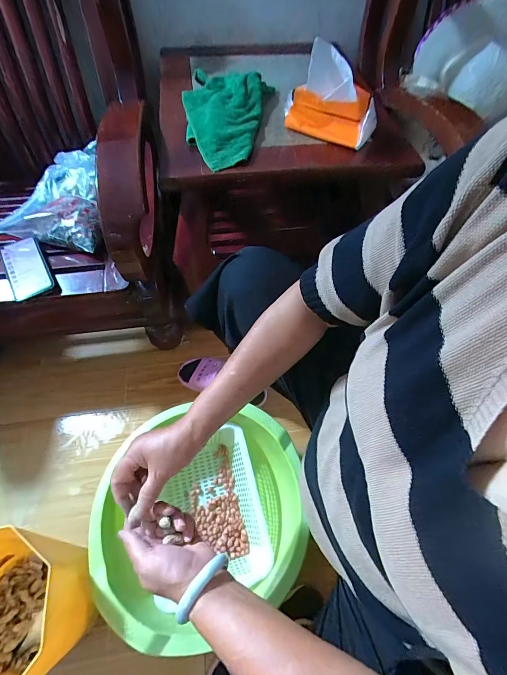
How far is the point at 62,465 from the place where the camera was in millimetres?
756

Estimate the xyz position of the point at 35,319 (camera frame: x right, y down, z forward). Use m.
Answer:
(-0.486, -0.041, 0.712)

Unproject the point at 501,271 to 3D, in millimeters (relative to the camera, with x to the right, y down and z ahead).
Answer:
(149, -40, 192)

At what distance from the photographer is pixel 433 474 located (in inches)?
8.48

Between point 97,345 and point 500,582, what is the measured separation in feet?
3.144

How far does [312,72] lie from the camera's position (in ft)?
1.755

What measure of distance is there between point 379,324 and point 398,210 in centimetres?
10.1

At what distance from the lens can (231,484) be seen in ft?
2.338

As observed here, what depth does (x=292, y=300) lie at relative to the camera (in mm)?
393

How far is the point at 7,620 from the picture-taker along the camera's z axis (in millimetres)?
517

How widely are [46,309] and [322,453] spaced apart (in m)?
0.641

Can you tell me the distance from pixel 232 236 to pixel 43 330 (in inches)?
21.44

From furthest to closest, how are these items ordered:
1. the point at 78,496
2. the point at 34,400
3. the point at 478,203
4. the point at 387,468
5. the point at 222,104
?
1. the point at 34,400
2. the point at 78,496
3. the point at 222,104
4. the point at 387,468
5. the point at 478,203

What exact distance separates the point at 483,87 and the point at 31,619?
1417 mm

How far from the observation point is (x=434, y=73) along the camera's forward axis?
31.32 inches

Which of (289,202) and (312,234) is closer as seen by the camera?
(289,202)

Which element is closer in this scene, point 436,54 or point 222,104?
point 222,104

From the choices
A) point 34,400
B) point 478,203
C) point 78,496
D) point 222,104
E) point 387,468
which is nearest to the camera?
point 478,203

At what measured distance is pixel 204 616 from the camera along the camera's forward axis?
0.315 m

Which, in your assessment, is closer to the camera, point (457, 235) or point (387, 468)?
point (457, 235)

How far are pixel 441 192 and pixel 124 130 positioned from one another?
2.081ft

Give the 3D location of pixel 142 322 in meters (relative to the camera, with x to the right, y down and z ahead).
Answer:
(-0.275, -0.036, 0.790)

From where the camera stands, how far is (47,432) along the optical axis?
79.6 cm
